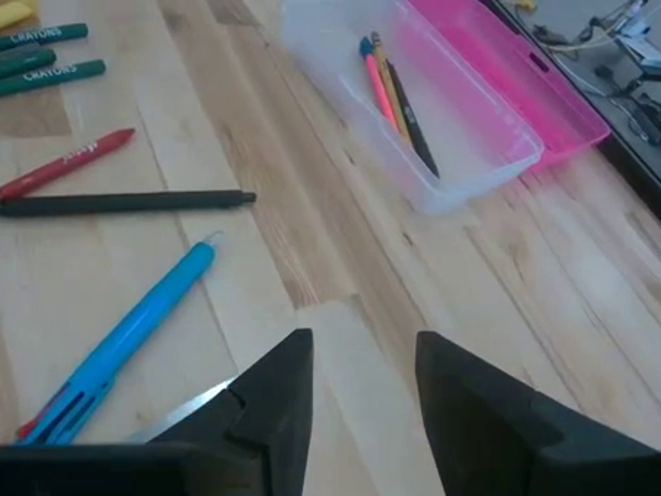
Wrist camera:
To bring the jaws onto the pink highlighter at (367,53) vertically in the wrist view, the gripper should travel 8.5 centimetres up.
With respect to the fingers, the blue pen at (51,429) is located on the left.
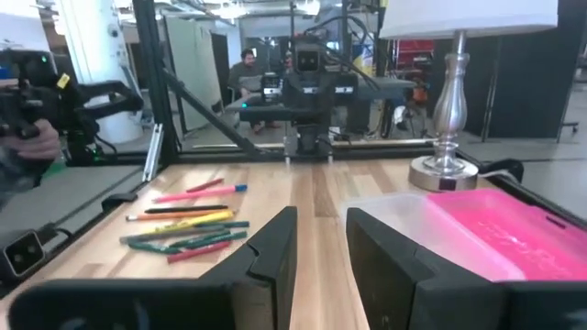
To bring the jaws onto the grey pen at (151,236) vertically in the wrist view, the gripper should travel 19.8 centimetres down.
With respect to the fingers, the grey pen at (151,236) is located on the left.
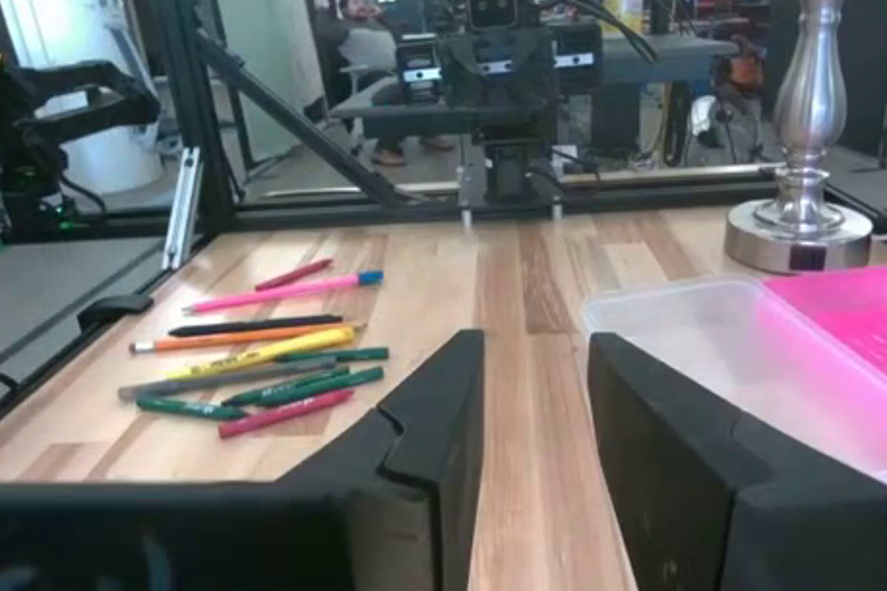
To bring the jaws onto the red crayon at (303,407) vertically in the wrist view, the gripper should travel 18.7 centimetres down.
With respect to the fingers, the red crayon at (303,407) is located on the left.
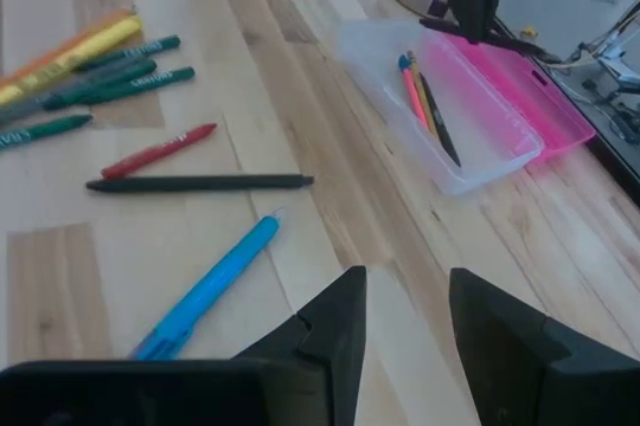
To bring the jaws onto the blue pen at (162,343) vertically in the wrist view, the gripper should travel 7.3 centimetres down.
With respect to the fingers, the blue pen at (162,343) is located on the left.
